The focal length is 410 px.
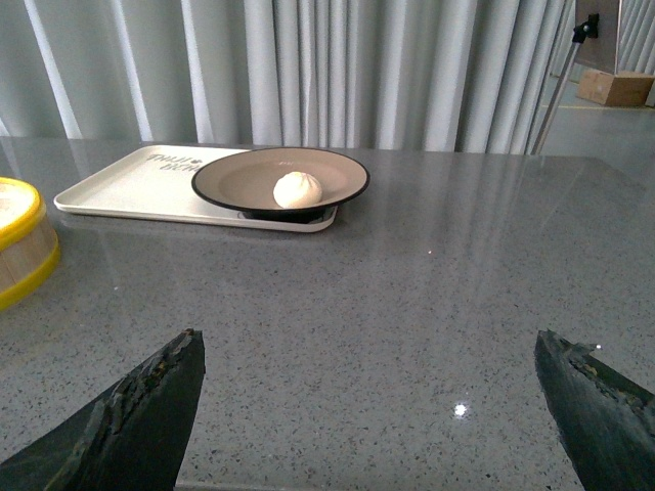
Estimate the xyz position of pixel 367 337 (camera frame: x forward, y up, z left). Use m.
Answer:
(0.337, -0.072, -0.033)

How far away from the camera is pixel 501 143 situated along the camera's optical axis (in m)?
0.777

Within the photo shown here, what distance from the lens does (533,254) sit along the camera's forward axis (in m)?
0.460

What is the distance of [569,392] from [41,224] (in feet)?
1.507

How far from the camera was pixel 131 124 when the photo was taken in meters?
0.828

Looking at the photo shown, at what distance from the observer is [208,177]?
1.746ft

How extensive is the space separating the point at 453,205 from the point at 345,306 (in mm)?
281

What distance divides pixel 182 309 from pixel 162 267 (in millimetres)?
78

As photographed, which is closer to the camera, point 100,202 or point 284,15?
point 100,202

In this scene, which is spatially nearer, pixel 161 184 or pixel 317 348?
pixel 317 348

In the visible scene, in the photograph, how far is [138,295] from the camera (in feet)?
1.249

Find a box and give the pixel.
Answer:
(614, 86)

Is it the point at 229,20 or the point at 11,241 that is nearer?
the point at 11,241

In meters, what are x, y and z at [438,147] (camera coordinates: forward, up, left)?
(0.796, 0.201, -0.216)

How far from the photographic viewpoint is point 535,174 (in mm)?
685

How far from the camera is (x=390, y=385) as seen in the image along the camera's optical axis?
0.295 m

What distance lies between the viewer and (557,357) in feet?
0.301

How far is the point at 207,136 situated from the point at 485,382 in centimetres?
67.8
